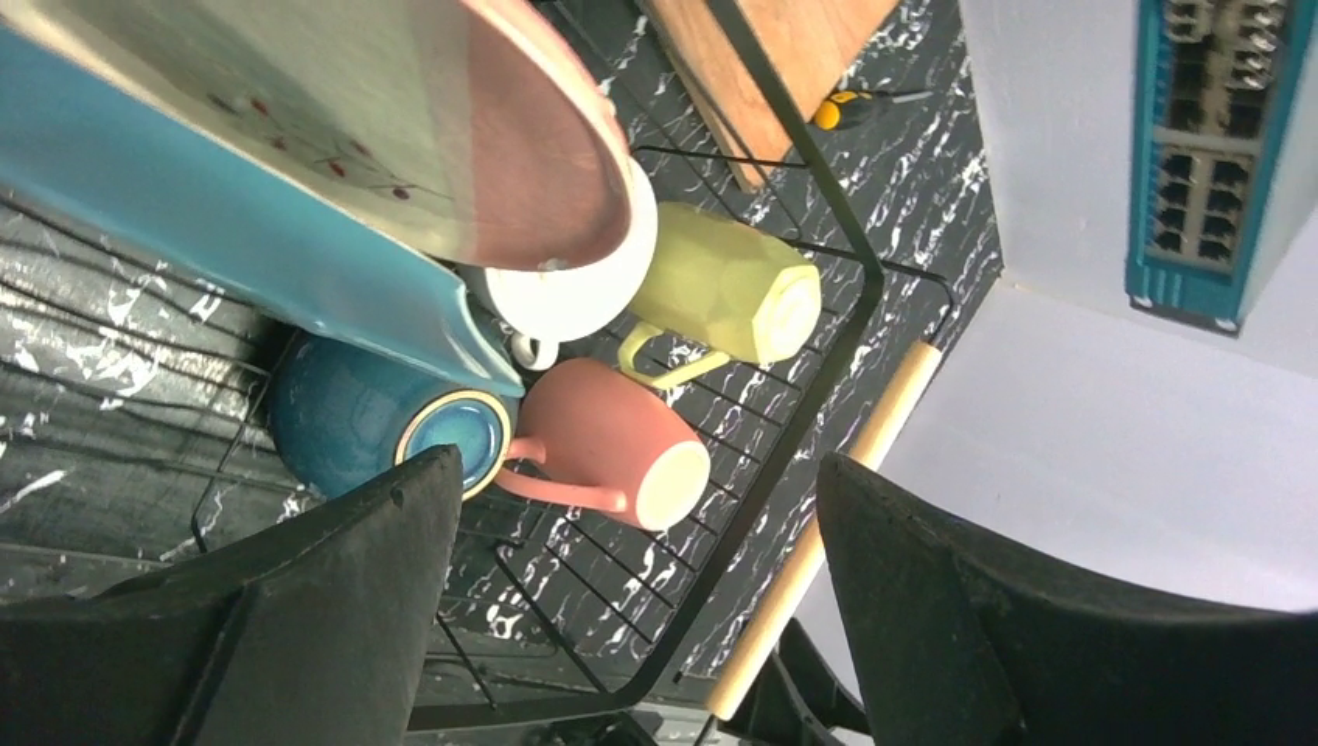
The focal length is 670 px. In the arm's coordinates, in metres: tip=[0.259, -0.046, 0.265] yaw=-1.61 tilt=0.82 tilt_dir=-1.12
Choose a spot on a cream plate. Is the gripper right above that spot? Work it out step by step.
Cream plate: at (233, 78)
Going straight down, the gripper lands at: (266, 220)
Offset right in the picture ≈ -0.015 m
Offset up in the picture ≈ 0.065 m
Picture right, in the arm's axes = (cos(yaw), sin(yaw)) = (cos(-1.61), sin(-1.61)) = (-0.039, -0.999)
Picture up, in the arm's axes = (-sin(yaw), cos(yaw)) = (0.999, -0.039)
Move = offset right × picture right + offset up × picture up = -0.015 × (-0.039, -0.999) + 0.065 × (0.999, -0.039) = (0.066, 0.012) m
New position = tip + move = (0.259, -0.046) + (0.066, 0.012) = (0.325, -0.034) m
Length of the move = √(0.066² + 0.012²) = 0.067 m
Lined up (within 0.02 m)? 0.067 ≥ 0.02, so no
